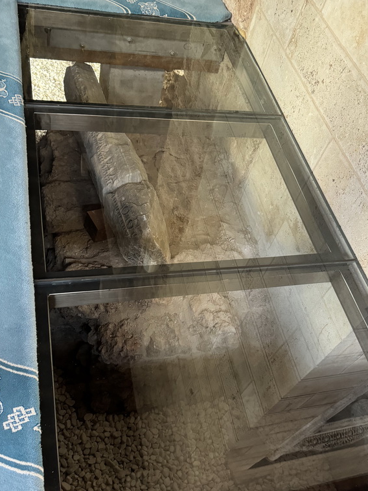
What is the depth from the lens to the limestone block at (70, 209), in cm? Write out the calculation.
Edge pixels: (42, 204), (99, 204)
Actual span across the line of sight ≈ 15.8 cm
Apparent span = 99 - 42 = 57 px
Focal length ≈ 450 px
Depth = focal length · actual span / apparent span = 450 · 15.8 / 57 = 124.7 cm
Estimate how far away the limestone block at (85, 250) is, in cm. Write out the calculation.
Edge pixels: (54, 254), (118, 249)
Actual span across the line of sight ≈ 16.6 cm
Apparent span = √((118 - 54)² + (254 - 249)²) = 64 px
Depth = focal length · actual span / apparent span = 450 · 16.6 / 64 = 116.7 cm
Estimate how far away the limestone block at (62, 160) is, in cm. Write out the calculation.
Edge pixels: (63, 131), (63, 181)
Actual span across the line of sight ≈ 15.0 cm
Apparent span = 181 - 131 = 50 px
Depth = focal length · actual span / apparent span = 450 · 15.0 / 50 = 135.0 cm
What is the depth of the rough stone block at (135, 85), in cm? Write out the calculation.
Edge pixels: (99, 82), (162, 88)
Actual span across the line of sight ≈ 23.4 cm
Apparent span = √((162 - 99)² + (88 - 82)²) = 63 px
Depth = focal length · actual span / apparent span = 450 · 23.4 / 63 = 167.1 cm
